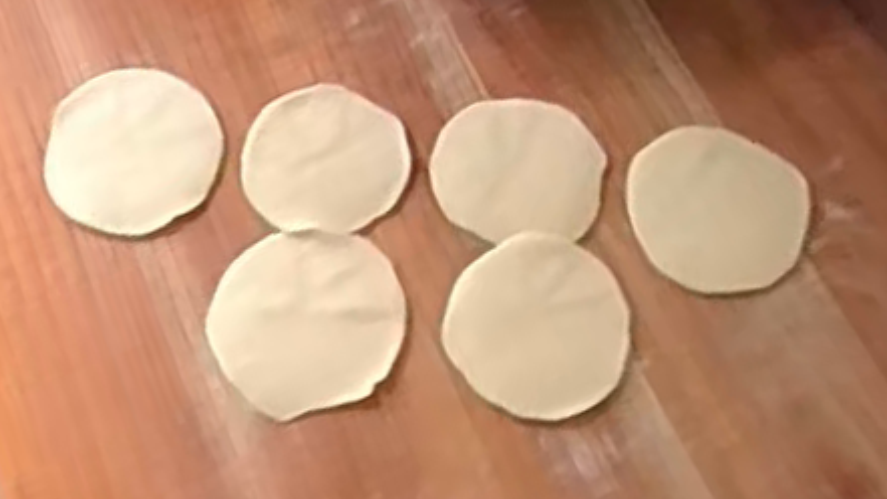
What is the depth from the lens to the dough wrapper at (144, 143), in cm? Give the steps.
Opposite edges: (43, 156), (224, 155)
True size parallel to the image plane ≈ 7.7 cm
Size in the image = √((224 - 43)² + (156 - 155)²) = 181 px
Focal length ≈ 1290 px
Depth = focal length · true size / size in the image = 1290 · 7.7 / 181 = 54.9 cm
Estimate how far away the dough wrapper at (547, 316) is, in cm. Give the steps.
Opposite edges: (440, 328), (631, 328)
True size parallel to the image plane ≈ 7.5 cm
Size in the image = 631 - 440 = 191 px
Depth = focal length · true size / size in the image = 1290 · 7.5 / 191 = 50.7 cm
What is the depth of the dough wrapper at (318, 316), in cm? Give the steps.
Opposite edges: (204, 327), (407, 327)
True size parallel to the image plane ≈ 8.0 cm
Size in the image = 407 - 204 = 203 px
Depth = focal length · true size / size in the image = 1290 · 8.0 / 203 = 50.8 cm
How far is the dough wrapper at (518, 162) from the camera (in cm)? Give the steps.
Opposite edges: (428, 171), (606, 171)
True size parallel to the image plane ≈ 7.4 cm
Size in the image = 606 - 428 = 178 px
Depth = focal length · true size / size in the image = 1290 · 7.4 / 178 = 53.6 cm
